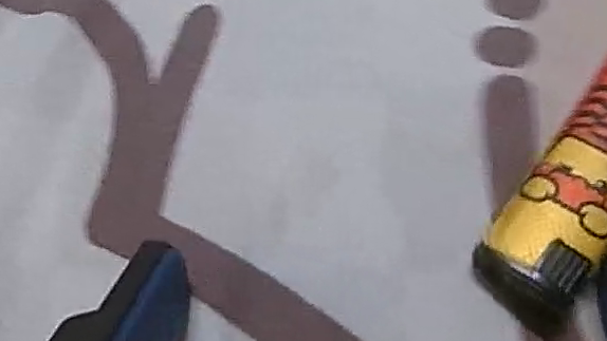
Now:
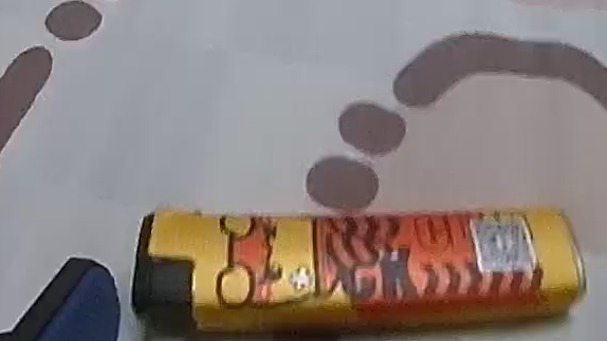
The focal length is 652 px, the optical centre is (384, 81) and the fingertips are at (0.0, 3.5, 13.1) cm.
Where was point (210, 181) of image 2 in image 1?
[391, 69]
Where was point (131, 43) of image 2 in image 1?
out of view
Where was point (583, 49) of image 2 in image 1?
out of view
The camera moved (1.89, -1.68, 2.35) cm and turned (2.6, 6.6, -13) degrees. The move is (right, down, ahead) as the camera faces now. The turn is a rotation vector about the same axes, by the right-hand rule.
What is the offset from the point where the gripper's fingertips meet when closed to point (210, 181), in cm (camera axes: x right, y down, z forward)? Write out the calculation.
In image 1: (391, 69)
Lens distortion: small
Without the rotation = (391, 69) rotated by (-2.6, -6.6, 13) degrees = (315, 92)
Shift in x = 315 - 210 = 105 px
Pixels from centre = 315 - 384 = -69 px
Depth = (focal length * move right - pixels from centre * move ahead) / shift = (652 * 1.89 - (-69) * 2.35) / 105 = (1232.28 - (-162.15)) / 105 = 1394.43 / 105 = 13.3 cm
Right of the camera = (x - centre x) * depth / focal length = (210 - 384) * 13.3 / 652 = -3.5 cm
Down from the camera = (y - centre y) * depth / focal length = (181 - 81) * 13.3 / 652 = 2.0 cm
Offset = (right, down, depth) - fingertips = (-3.5, 2.0, 13.3) - (0.0, 3.5, 13.1) = (-3.5, -1.5, 0.2) cm
Between the fingers? maybe
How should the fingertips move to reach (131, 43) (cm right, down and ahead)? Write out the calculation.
In image 1: out of view, so can't triangulate
Depth ≈ 14.1 cm
Right of the camera ≈ -5.8 cm
Down from the camera ≈ -0.9 cm
Offset = (right, down, depth) - fingertips = (-5.8, -0.9, 14.1) - (0.0, 3.5, 13.1) = (-5.8, -4.4, 1.0) cm
Between the fingers? no
